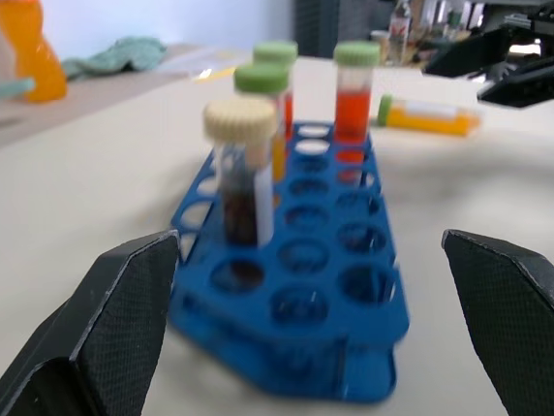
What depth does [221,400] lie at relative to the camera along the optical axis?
17.8 centimetres

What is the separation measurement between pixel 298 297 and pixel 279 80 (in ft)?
0.417

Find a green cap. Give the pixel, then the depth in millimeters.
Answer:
[384, 111], 451 millimeters

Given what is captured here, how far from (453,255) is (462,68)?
0.274m

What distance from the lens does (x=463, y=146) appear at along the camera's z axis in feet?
1.349

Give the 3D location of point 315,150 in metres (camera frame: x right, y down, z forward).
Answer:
(0.034, -0.050, 0.340)

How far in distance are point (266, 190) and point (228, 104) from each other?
4.6 cm

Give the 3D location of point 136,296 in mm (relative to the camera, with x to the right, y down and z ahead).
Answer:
(-27, 17, 74)

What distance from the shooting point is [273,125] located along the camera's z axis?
0.179 metres

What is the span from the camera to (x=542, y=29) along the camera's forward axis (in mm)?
287

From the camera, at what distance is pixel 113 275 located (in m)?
0.069

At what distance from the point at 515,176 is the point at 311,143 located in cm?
19.2

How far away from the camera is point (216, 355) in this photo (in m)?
0.196

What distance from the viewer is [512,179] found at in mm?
348

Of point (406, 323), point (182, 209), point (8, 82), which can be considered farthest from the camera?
point (8, 82)

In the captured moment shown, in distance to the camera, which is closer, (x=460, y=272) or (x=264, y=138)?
(x=460, y=272)

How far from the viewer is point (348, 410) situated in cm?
17.2

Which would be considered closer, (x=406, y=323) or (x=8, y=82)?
(x=406, y=323)
